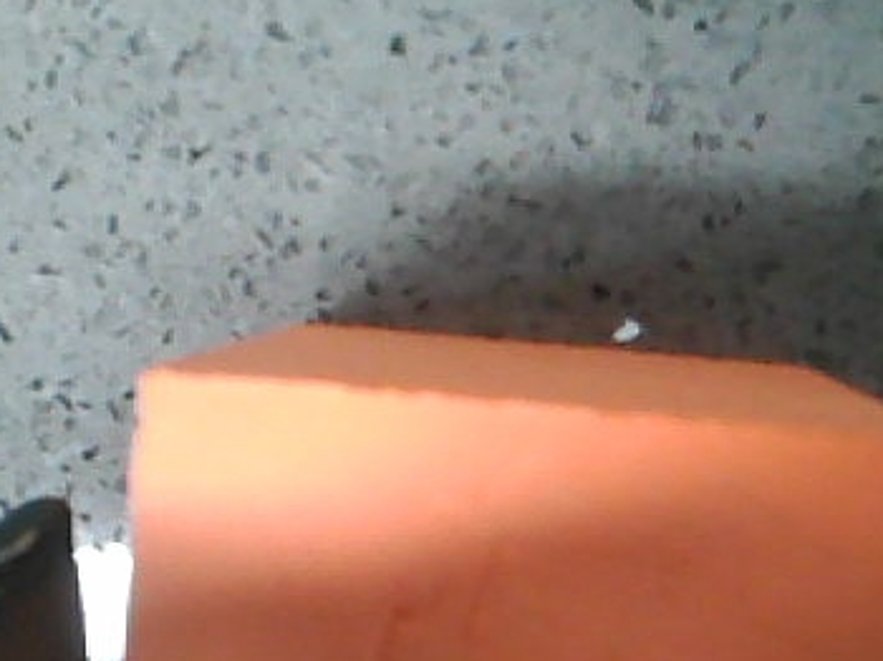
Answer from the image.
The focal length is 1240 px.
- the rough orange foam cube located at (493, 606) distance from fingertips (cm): 2.6
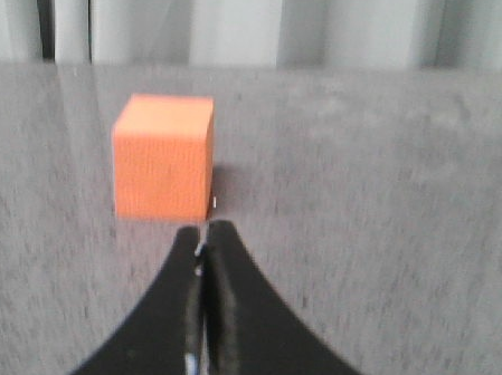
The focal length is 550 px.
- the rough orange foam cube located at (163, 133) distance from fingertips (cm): 22.6
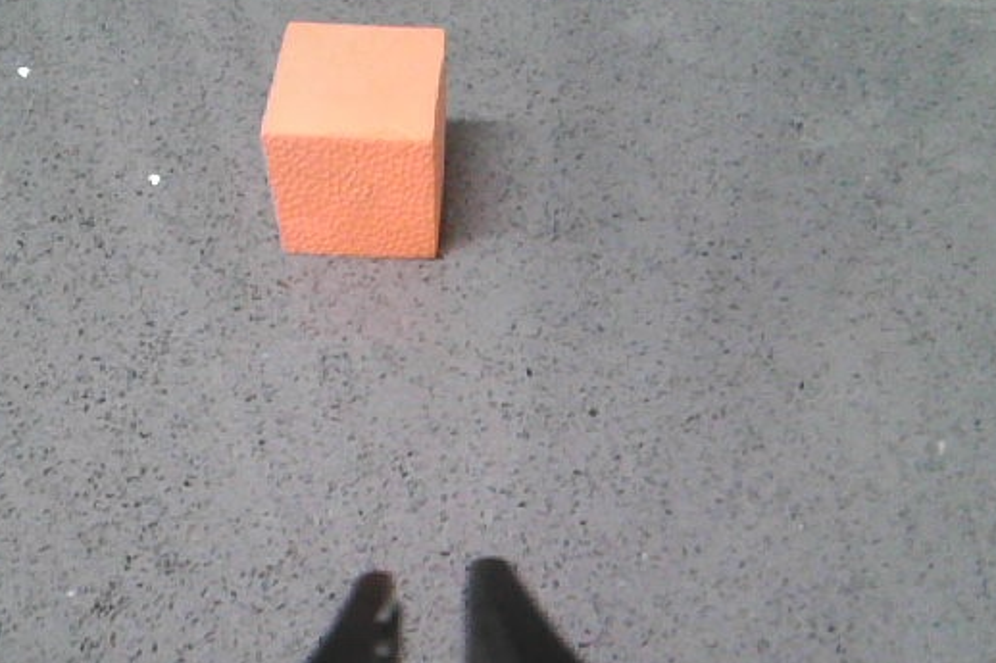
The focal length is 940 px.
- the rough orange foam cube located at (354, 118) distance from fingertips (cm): 24.2
